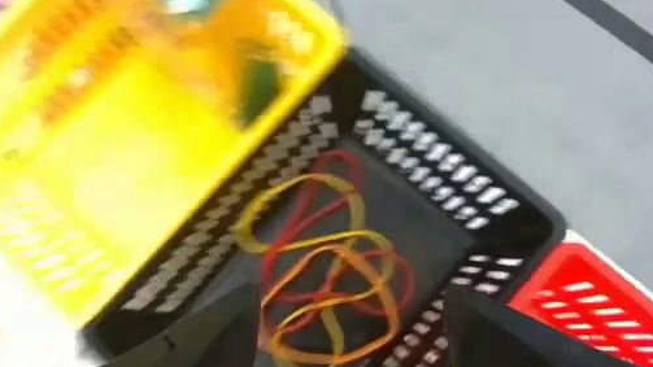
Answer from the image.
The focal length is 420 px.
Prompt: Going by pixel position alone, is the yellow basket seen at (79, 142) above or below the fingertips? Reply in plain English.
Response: The yellow basket seen at (79, 142) appears above the fingertips in the image.

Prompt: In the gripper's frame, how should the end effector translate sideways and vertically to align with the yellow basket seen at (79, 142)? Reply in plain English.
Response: The gripper should go 0.134 m to the left and 0.021 m up.

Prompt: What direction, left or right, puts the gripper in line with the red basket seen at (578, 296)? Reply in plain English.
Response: It's right for the red basket seen at (578, 296).

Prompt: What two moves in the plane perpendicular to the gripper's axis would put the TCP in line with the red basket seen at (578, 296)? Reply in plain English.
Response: The alignment correction needed for the red basket seen at (578, 296) in the gripper frame is 0.092 m to the right and 0.029 m down.

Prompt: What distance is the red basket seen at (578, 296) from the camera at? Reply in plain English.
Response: It's about 0.167 m away.

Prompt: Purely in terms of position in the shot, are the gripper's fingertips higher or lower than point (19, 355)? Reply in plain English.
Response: The gripper's fingertips are higher in the shot.

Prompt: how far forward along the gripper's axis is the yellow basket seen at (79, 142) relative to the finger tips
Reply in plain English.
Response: Still 0.120 m.

